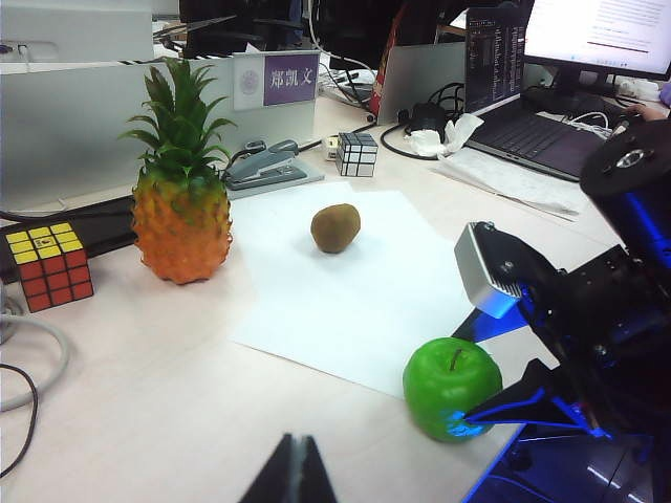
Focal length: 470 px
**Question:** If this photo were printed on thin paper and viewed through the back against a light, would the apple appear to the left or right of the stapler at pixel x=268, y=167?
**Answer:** left

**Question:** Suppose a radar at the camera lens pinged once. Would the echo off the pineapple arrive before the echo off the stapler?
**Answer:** yes

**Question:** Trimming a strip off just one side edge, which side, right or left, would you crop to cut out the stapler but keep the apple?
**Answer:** left

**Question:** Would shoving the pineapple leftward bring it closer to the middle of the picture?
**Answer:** no

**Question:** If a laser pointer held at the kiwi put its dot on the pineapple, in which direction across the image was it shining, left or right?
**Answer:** left

